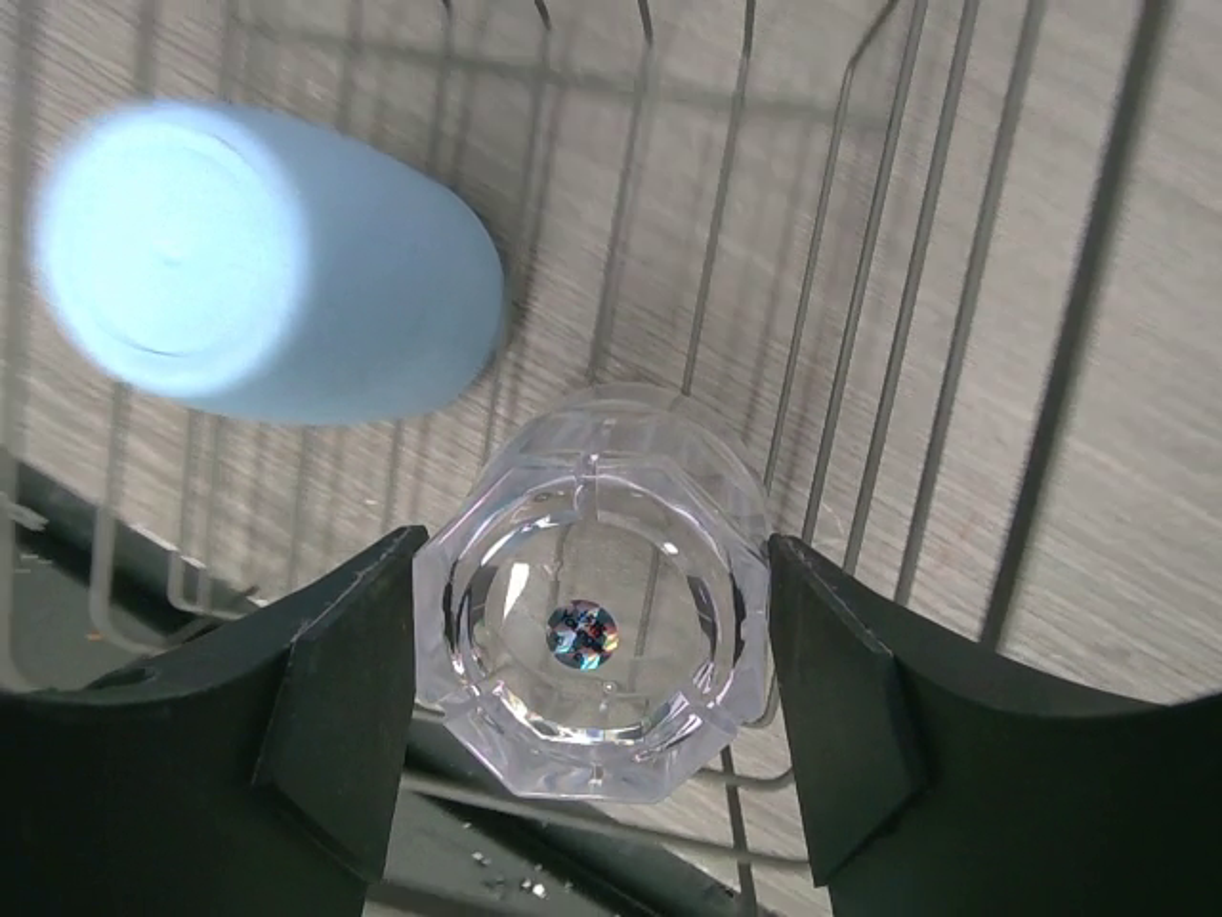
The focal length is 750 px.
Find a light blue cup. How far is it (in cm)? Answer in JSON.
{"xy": [249, 266], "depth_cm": 13.1}
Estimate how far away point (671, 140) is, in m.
0.244
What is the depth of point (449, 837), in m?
0.287
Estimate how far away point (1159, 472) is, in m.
0.242
